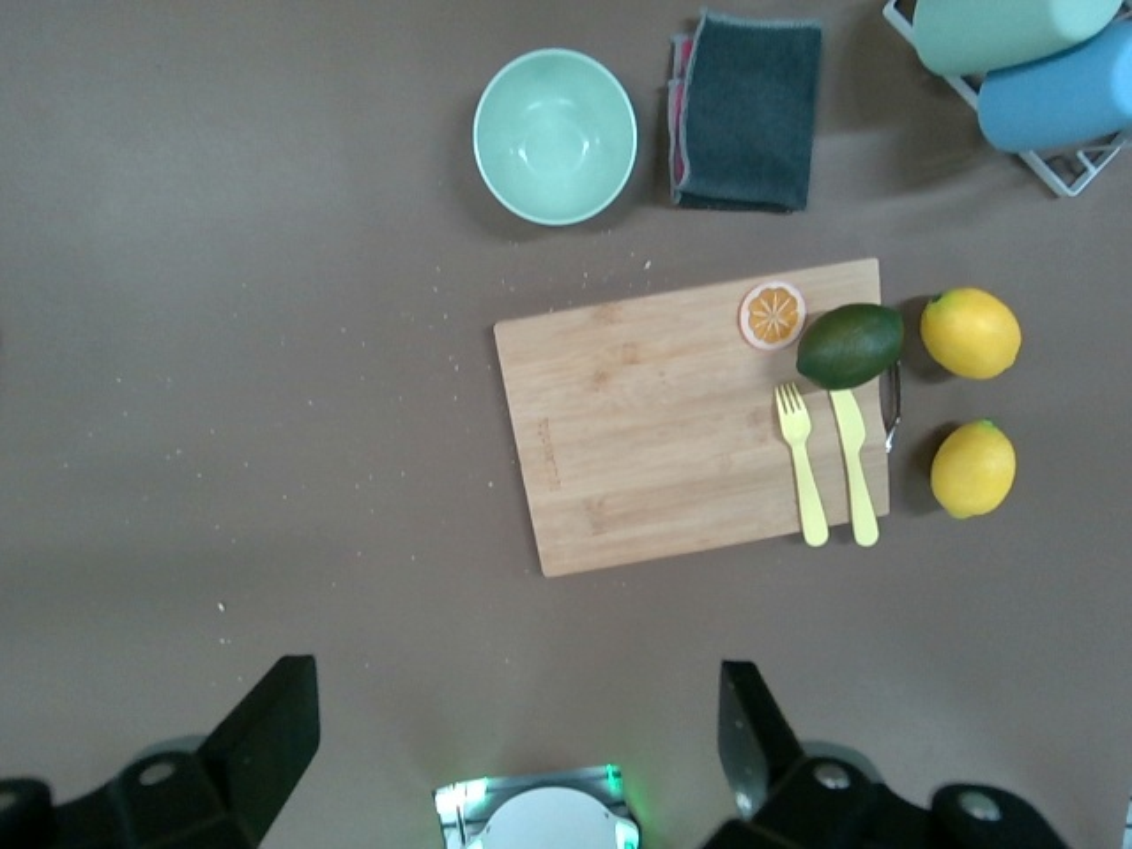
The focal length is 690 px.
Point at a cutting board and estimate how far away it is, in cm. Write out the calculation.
Pixel: (655, 455)
Edges: (684, 291), (729, 543)
Span in the image = sqrt((729 - 684)^2 + (543 - 291)^2) = 256 px
Real span ≈ 23.6 cm
Distance = focal length * real span / span in the image = 690 * 23.6 / 256 = 63.6 cm
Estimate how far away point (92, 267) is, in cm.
55.6
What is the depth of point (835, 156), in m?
0.562
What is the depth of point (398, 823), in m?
0.719
